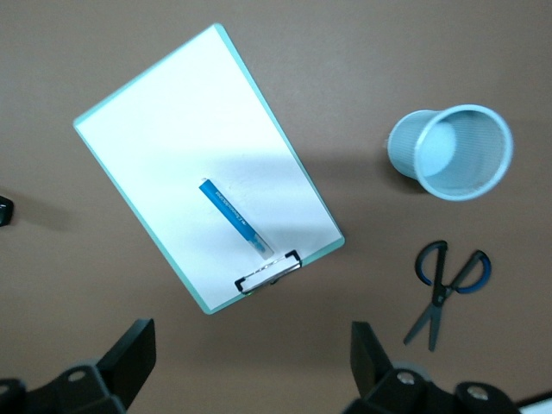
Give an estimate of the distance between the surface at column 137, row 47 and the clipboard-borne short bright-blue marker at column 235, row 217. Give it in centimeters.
around 23.4 cm
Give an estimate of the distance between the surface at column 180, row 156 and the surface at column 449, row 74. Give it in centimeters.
around 33.8 cm
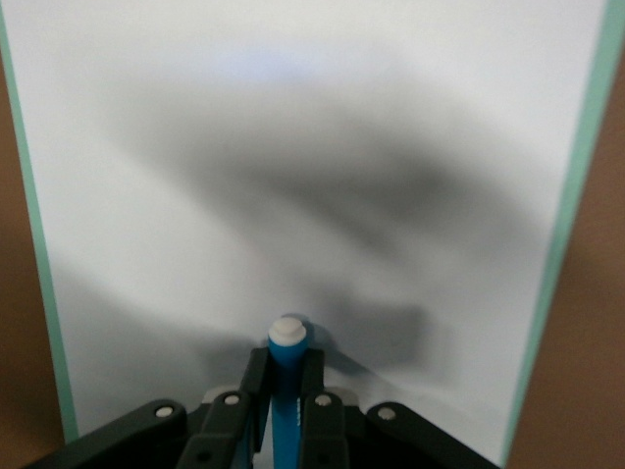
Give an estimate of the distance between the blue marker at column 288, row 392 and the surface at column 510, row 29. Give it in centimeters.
around 15.6 cm
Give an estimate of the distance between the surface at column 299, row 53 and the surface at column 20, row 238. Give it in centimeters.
around 15.2 cm
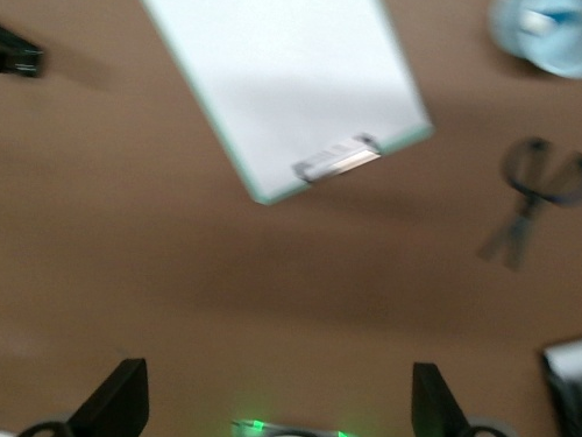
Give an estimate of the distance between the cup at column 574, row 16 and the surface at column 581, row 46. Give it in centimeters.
around 4.1 cm
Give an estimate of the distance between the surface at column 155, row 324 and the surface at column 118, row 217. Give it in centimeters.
around 17.0 cm
